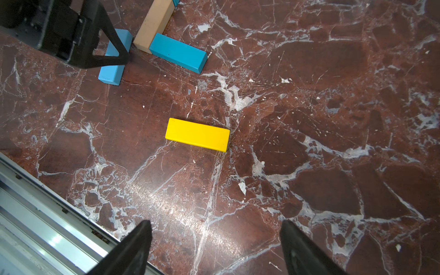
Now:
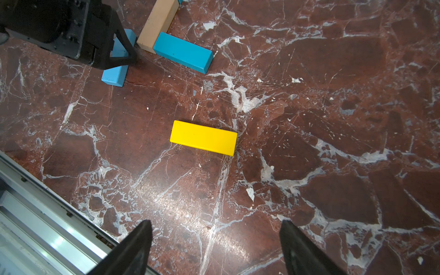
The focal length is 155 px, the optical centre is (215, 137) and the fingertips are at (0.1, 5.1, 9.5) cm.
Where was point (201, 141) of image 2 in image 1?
[196, 138]
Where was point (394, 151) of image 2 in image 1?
[375, 146]
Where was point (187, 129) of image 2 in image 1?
[182, 126]
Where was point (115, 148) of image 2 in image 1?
[111, 145]
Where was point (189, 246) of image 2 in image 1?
[183, 239]
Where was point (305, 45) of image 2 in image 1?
[293, 48]
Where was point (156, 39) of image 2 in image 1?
[152, 39]
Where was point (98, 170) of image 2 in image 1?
[94, 167]
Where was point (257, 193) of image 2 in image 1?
[249, 187]
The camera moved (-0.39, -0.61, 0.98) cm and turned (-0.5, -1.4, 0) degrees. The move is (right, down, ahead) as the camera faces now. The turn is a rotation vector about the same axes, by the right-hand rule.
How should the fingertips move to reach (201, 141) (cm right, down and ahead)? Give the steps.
In image 1: (196, 138)
Lens distortion: small
Corrected for the turn = (196, 138) rotated by (0.5, 1.4, 0) degrees = (200, 137)
Disparity in y = 137 - 141 = -4 px, too small to triangulate
Estimated depth ≈ 21.1 cm
Right of the camera = (x - centre x) × depth / focal length = (201 - 215) × 21.1 / 155 = -1.9 cm
Down from the camera = (y - centre y) × depth / focal length = (141 - 137) × 21.1 / 155 = 0.5 cm
From the fingertips = (right, down, depth) - fingertips = (-1.9, 0.5, 21.1) - (0.1, 5.1, 9.5) = (-2.0, -4.6, 11.6) cm
Would the fingertips close on that exact spot? no
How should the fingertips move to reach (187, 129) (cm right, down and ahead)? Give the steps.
In image 1: (182, 126)
Lens distortion: small
Corrected for the turn = (182, 126) rotated by (0.5, 1.4, 0) degrees = (186, 125)
Disparity in y = 125 - 129 = -4 px, too small to triangulate
Estimated depth ≈ 21.6 cm
Right of the camera = (x - centre x) × depth / focal length = (187 - 215) × 21.6 / 155 = -3.9 cm
Down from the camera = (y - centre y) × depth / focal length = (129 - 137) × 21.6 / 155 = -1.1 cm
From the fingertips = (right, down, depth) - fingertips = (-3.9, -1.1, 21.6) - (0.1, 5.1, 9.5) = (-4.0, -6.2, 12.1) cm
Would the fingertips close on that exact spot? no
